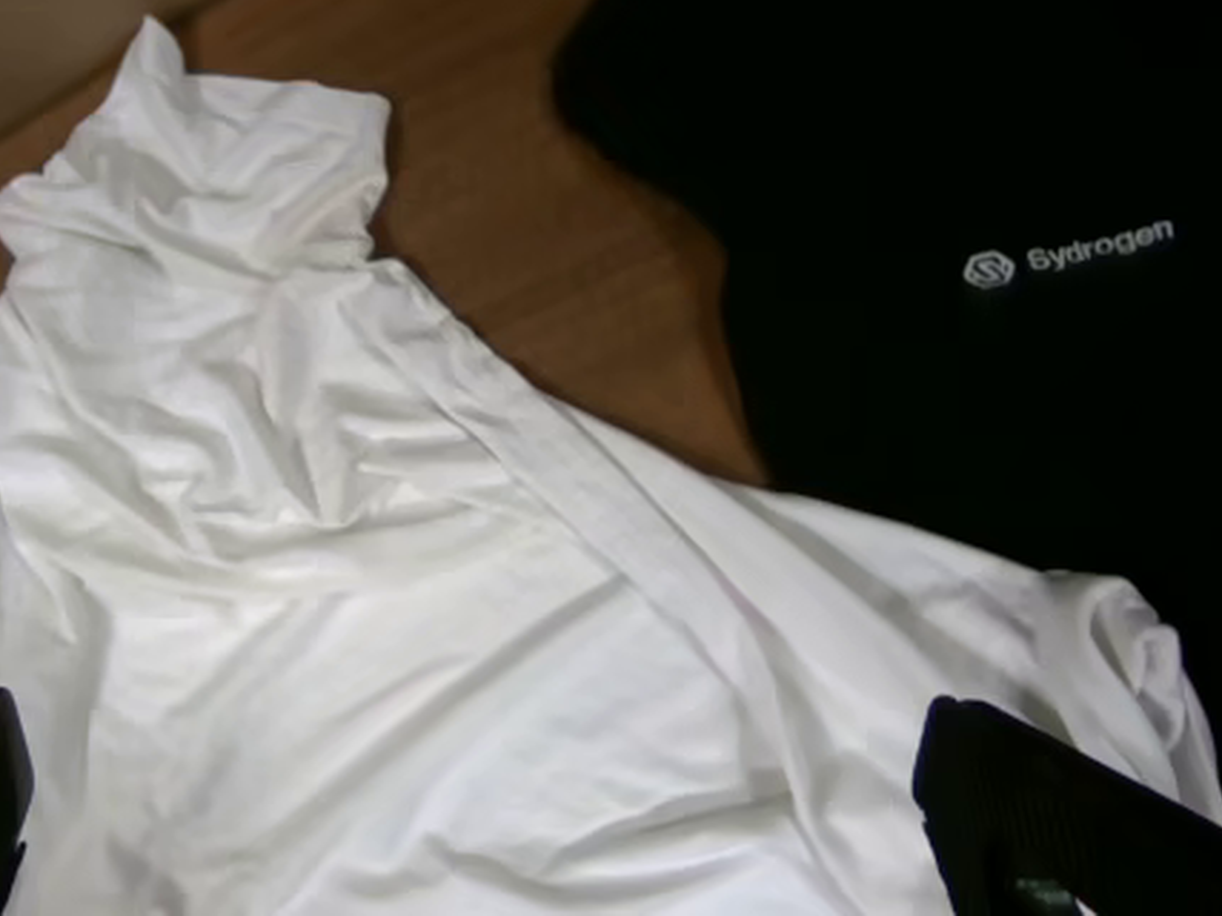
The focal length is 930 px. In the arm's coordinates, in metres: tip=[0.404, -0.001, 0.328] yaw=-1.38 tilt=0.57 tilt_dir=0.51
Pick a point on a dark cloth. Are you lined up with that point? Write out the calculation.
Dark cloth: pixel (937, 81)
Where the gripper would land: (641, 557)
Gap right in the image ≈ 0.131 m
Gap up in the image ≈ 0.208 m
Image right, in the arm's axes = (cos(yaw), sin(yaw)) = (cos(-1.38), sin(-1.38)) = (0.190, -0.982)
Image up, in the arm's axes = (-sin(yaw), cos(yaw)) = (0.982, 0.190)
Move = gap right × image right + gap up × image up = 0.131 × (0.190, -0.982) + 0.208 × (0.982, 0.190) = (0.229, -0.089) m
Target = tip + move = (0.404, -0.001) + (0.229, -0.089) = (0.633, -0.090) m
Length of the move = √(0.229² + (-0.089)²) = 0.246 m
Lined up (within 0.02 m)? 0.246 ≥ 0.02, so no
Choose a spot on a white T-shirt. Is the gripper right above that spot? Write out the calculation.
White T-shirt: pixel (439, 662)
Where the gripper would land: (641, 557)
Gap right in the image ≈ -0.097 m
Gap up in the image ≈ -0.052 m
Image right, in the arm's axes = (cos(yaw), sin(yaw)) = (cos(-1.38), sin(-1.38)) = (0.190, -0.982)
Image up, in the arm's axes = (-sin(yaw), cos(yaw)) = (0.982, 0.190)
Move = gap right × image right + gap up × image up = -0.097 × (0.190, -0.982) + (-0.052) × (0.982, 0.190) = (-0.069, 0.085) m
Target = tip + move = (0.404, -0.001) + (-0.069, 0.085) = (0.335, 0.084) m
Length of the move = √((-0.069)² + 0.085²) = 0.109 m
Lined up (within 0.02 m)? 0.109 ≥ 0.02, so no
